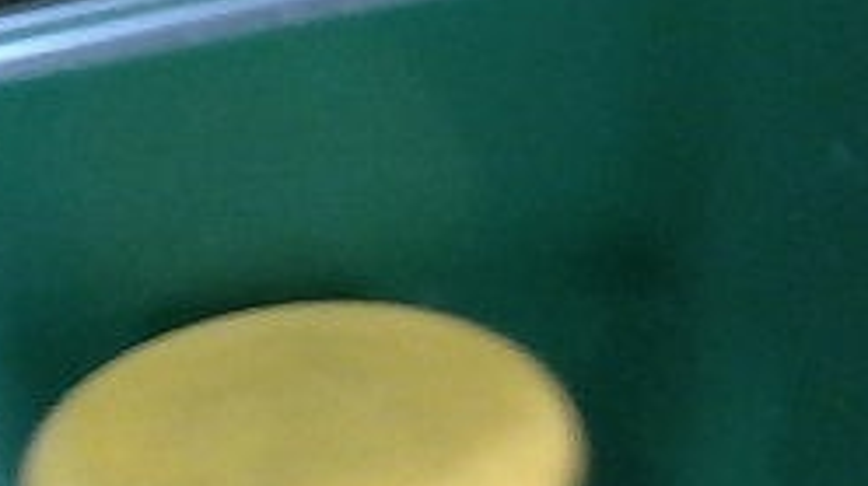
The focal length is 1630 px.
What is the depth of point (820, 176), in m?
0.123
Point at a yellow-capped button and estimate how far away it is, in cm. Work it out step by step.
Pixel: (309, 466)
Edges: (26, 466), (582, 466)
Apparent size = 582 - 26 = 556 px
Physical size: about 4.1 cm
Distance from the camera = focal length * physical size / apparent size = 1630 * 4.1 / 556 = 12.0 cm
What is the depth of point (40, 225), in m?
0.125
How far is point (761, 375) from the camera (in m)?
0.129
